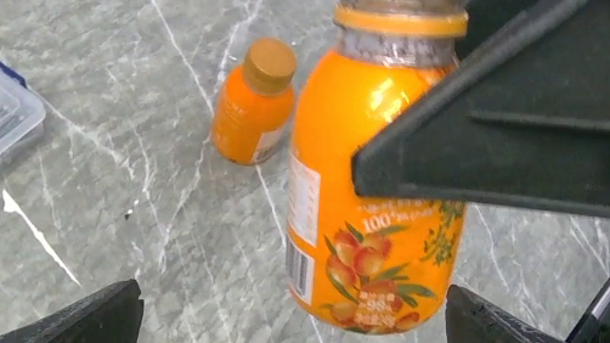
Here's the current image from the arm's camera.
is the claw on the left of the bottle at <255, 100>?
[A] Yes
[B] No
[B]
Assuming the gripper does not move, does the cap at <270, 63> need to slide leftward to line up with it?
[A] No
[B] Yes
[A]
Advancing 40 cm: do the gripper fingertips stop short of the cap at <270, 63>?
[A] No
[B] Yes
[A]
